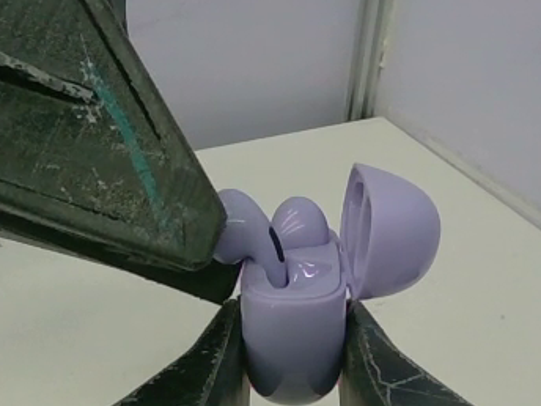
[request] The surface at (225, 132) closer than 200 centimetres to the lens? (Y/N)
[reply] Y
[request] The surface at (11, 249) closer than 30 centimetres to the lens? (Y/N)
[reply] N
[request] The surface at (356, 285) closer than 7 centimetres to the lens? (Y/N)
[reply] N
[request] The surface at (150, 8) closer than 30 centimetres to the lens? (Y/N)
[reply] N
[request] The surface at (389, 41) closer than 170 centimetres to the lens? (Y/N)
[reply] Y
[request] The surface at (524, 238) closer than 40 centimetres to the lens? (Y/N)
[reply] N
